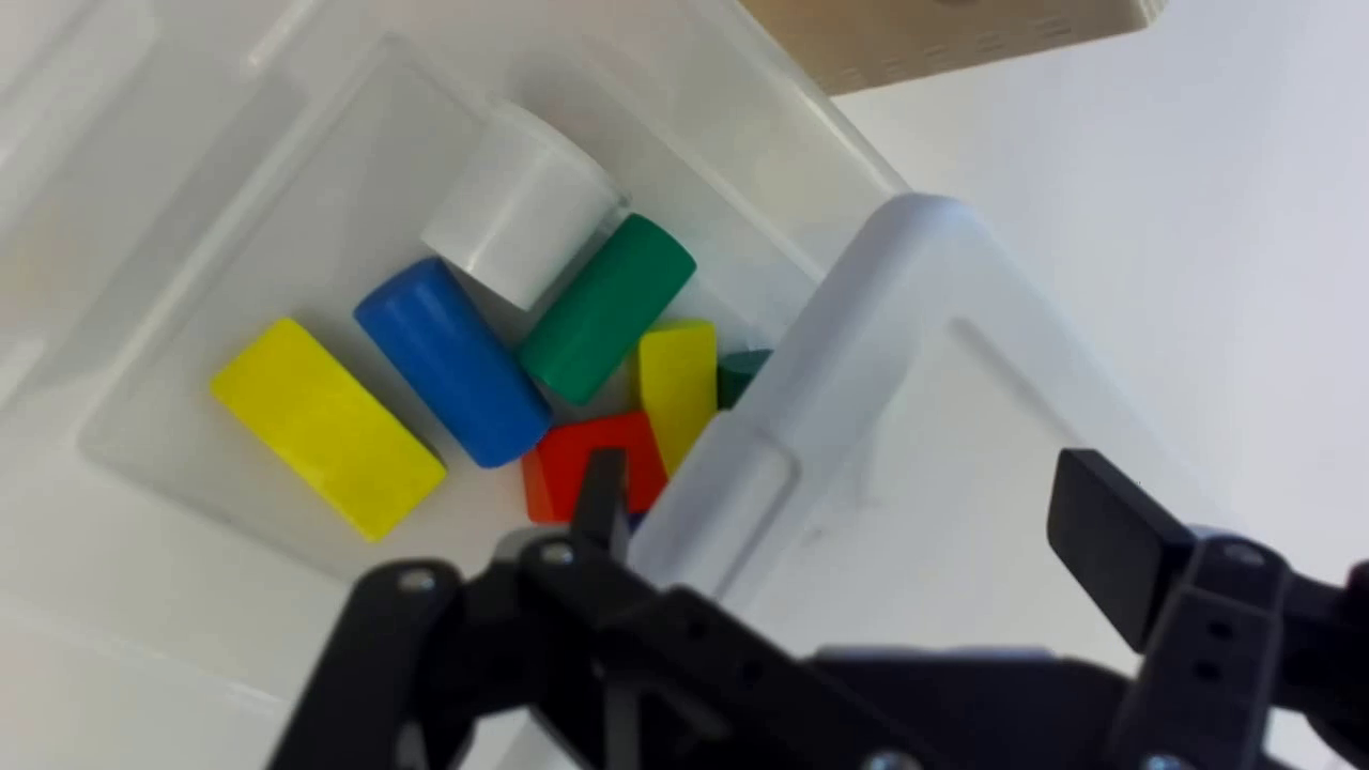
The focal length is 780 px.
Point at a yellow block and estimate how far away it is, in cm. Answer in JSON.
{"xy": [287, 388], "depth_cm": 22.1}
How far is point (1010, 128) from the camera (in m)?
0.34
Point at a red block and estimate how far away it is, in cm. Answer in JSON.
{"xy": [558, 461], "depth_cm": 24.5}
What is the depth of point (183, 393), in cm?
22.4
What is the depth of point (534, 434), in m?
0.24
